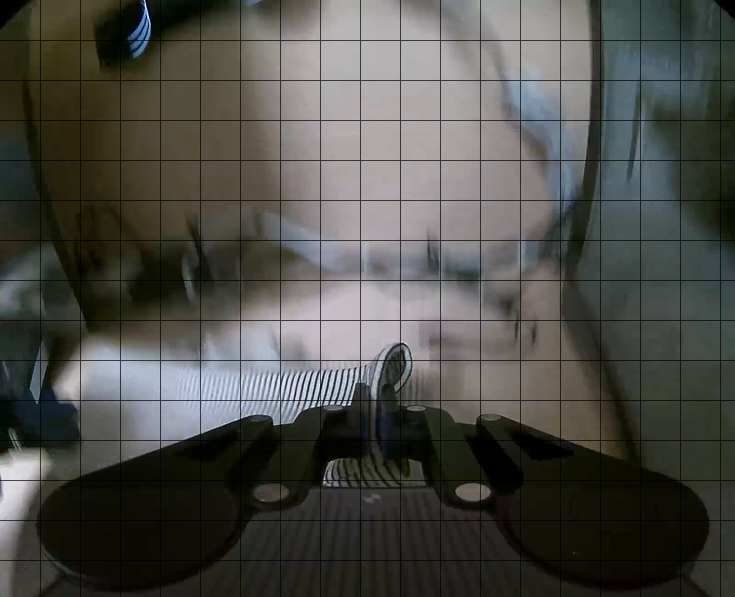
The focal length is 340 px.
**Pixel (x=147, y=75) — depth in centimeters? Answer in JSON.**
{"value_cm": 24.1}

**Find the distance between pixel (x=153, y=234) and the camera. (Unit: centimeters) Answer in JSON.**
{"value_cm": 37.3}

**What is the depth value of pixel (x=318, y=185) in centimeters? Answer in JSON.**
{"value_cm": 31.7}

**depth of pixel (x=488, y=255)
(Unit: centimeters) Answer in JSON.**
{"value_cm": 32.2}

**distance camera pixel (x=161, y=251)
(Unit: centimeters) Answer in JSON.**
{"value_cm": 38.8}

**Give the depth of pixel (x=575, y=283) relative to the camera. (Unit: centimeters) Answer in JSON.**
{"value_cm": 25.5}

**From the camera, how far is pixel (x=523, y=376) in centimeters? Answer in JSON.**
{"value_cm": 23.3}

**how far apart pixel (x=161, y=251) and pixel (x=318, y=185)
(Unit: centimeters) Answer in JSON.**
{"value_cm": 24.2}

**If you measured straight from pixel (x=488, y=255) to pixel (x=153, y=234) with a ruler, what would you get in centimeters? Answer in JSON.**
{"value_cm": 40.8}

